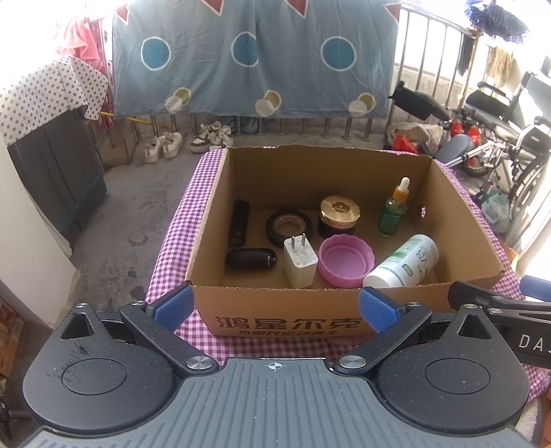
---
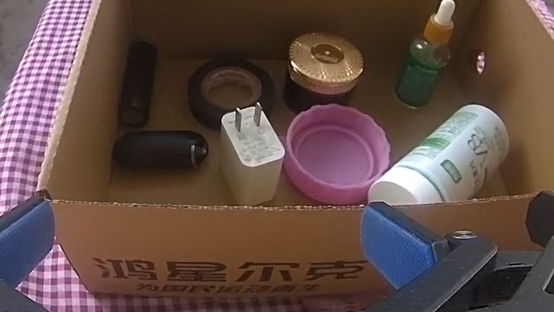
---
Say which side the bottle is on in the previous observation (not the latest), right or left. right
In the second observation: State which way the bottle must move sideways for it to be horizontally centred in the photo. left
